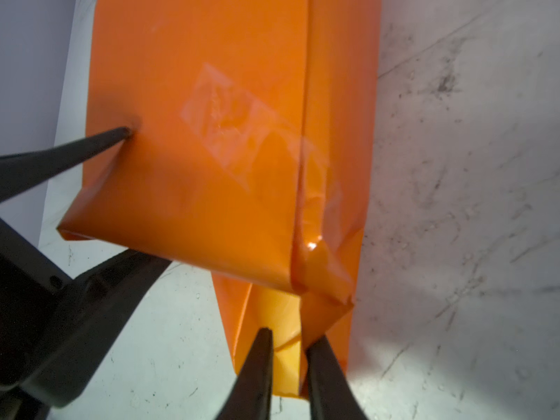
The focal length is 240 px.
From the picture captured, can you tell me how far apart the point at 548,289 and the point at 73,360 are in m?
0.182

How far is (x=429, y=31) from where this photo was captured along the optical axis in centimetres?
11.0

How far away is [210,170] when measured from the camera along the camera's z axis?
0.070 metres

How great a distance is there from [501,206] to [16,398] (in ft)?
0.666

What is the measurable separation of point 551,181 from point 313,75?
0.326ft

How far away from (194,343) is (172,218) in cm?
15.4

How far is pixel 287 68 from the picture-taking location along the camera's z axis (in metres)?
0.061

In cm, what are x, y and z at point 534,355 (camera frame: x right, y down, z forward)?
(9.4, 5.0, 8.5)

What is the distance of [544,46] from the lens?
3.46 inches

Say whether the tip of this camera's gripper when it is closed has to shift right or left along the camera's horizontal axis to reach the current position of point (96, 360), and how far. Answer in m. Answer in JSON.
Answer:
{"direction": "left", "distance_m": 0.079}

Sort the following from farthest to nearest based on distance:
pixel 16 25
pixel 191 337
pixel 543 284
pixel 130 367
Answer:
1. pixel 16 25
2. pixel 130 367
3. pixel 191 337
4. pixel 543 284

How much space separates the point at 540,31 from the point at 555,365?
11.8 cm

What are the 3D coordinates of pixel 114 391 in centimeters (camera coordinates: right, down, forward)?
(-17.2, 17.7, 25.6)

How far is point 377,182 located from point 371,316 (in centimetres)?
6.3

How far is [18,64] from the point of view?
42.9cm

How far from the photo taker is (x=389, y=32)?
0.121m

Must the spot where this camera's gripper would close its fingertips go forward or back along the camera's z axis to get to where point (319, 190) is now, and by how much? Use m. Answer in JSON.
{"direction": "back", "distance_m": 0.040}

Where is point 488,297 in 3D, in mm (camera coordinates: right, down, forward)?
(84, 33, 94)

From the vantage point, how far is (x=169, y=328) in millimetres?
210

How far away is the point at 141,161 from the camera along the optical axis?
9.2 centimetres

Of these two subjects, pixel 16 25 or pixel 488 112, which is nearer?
pixel 488 112

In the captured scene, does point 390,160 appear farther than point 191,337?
No

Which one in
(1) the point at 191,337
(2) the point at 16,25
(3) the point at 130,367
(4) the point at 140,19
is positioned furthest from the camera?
(2) the point at 16,25

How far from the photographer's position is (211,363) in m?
0.179

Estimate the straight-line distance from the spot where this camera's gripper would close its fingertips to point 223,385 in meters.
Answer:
0.109

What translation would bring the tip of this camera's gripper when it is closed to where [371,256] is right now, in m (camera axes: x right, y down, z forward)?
(0.043, -0.027, 0.024)

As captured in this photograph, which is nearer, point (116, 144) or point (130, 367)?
point (116, 144)
